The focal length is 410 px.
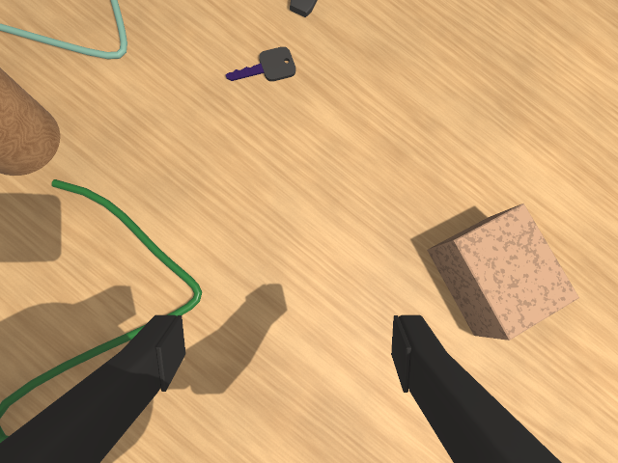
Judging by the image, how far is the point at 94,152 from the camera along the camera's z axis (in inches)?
10.59

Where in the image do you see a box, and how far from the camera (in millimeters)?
(503, 274), 242 millimeters

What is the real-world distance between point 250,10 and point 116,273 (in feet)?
0.695

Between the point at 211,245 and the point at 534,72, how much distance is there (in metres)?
0.282

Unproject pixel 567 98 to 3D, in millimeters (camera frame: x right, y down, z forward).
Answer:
(203, -105, 319)

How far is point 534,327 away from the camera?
0.281 meters

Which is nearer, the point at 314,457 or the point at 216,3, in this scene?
the point at 314,457

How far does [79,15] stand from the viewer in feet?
0.937

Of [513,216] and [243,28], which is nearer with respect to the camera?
[513,216]

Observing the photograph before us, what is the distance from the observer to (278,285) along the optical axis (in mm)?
267

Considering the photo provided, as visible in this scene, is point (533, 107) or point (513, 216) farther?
point (533, 107)

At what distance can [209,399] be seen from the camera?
24.9 centimetres

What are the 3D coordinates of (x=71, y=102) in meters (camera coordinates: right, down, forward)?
(-0.160, -0.087, 0.273)

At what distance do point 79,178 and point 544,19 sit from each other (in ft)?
1.229

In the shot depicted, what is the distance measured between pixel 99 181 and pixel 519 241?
0.268 meters

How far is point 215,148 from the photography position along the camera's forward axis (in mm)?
279

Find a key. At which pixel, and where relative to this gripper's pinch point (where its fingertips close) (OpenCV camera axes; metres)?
(268, 66), offset (-0.021, -0.158, 0.140)

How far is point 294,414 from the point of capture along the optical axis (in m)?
0.253

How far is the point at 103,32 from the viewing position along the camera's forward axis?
0.936 feet
